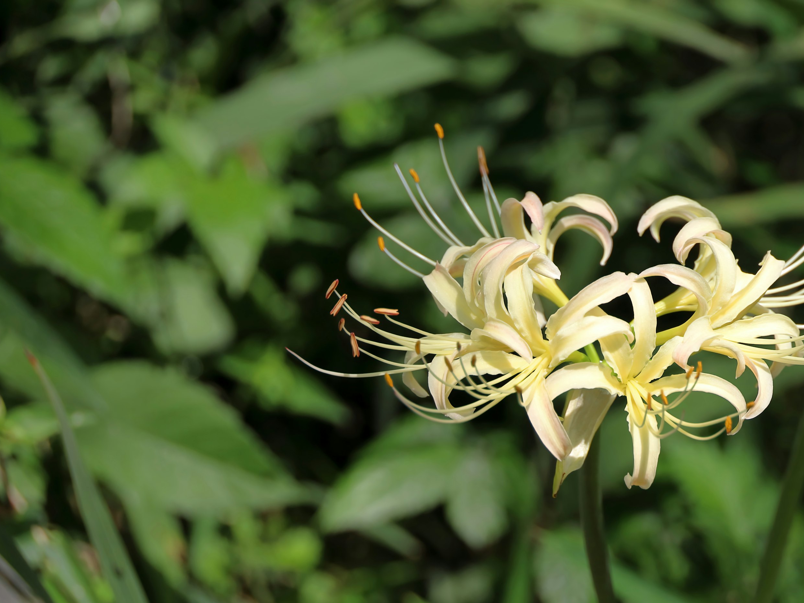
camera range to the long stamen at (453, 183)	37.3cm
